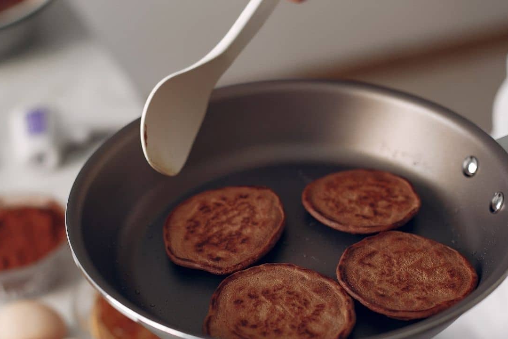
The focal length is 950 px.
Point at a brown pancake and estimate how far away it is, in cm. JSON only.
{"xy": [280, 307], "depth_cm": 56.9}
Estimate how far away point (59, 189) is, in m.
0.920
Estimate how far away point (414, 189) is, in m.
0.649
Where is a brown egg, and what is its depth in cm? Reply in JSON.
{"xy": [29, 324], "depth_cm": 77.3}
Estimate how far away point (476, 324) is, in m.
0.770
